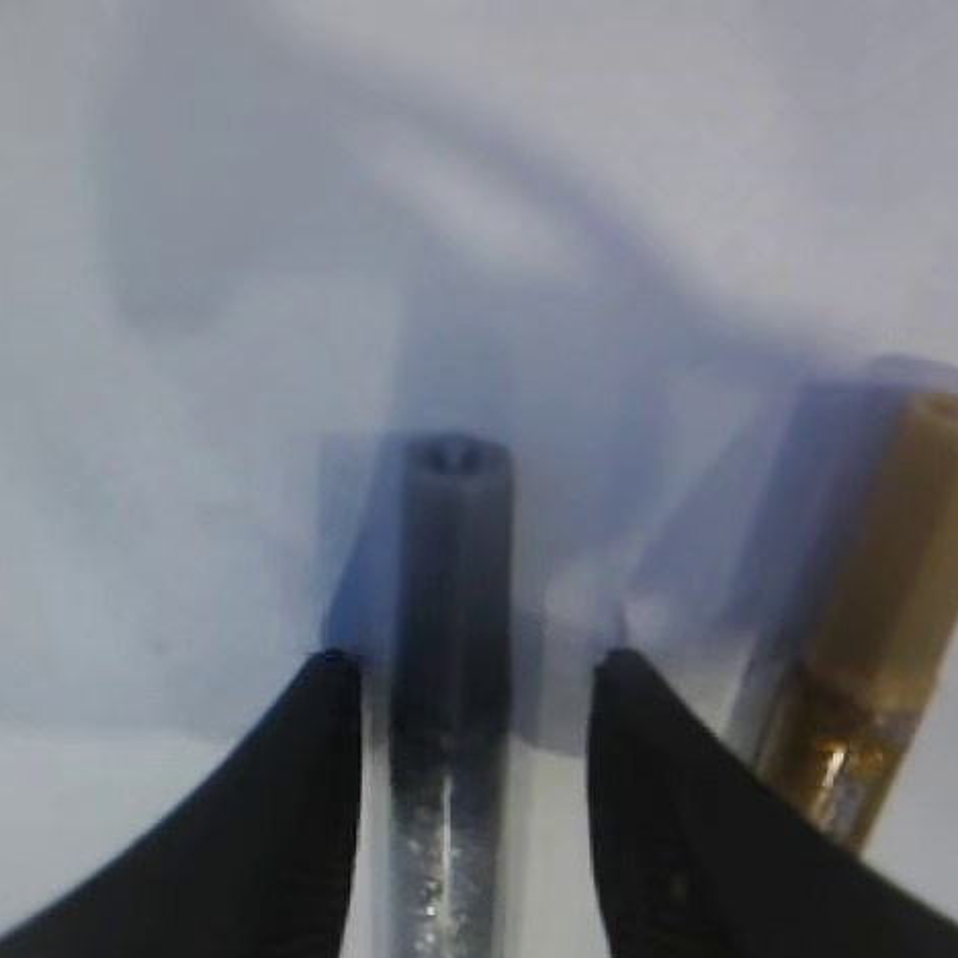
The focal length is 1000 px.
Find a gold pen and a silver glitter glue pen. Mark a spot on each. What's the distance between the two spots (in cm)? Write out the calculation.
Gold pen: at (889, 594), depth: about 10.5 cm
Silver glitter glue pen: at (453, 678), depth: about 11.2 cm
Offset across the image: about 4.7 cm
Depth offset = 11.2 - 10.5 = 0.7 cm
Straight-line distance = sqrt(offset across the image^2 + depth offset^2) = sqrt(4.7^2 + 0.7^2) = 4.8 cm
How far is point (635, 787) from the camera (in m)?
0.095
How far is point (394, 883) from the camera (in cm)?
12.9
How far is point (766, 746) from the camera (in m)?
0.122
